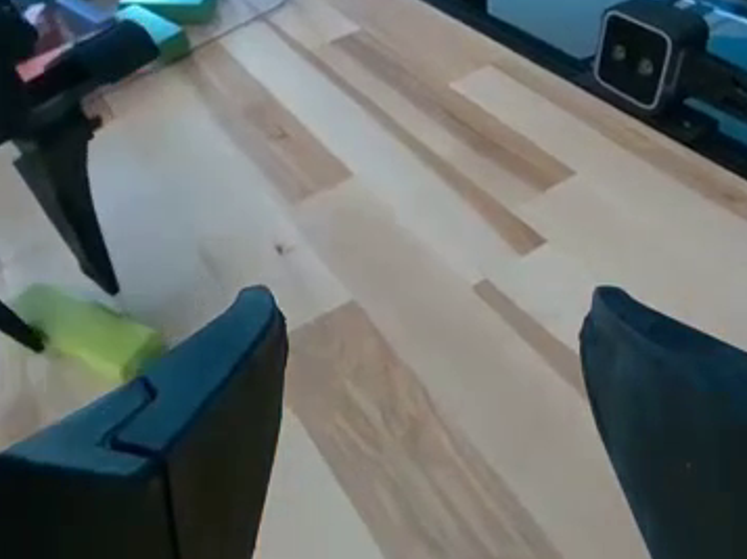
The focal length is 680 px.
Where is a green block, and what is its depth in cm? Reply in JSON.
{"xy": [91, 333], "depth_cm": 28.4}
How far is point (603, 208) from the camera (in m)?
0.32
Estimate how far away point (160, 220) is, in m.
0.35
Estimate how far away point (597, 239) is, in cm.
30.2
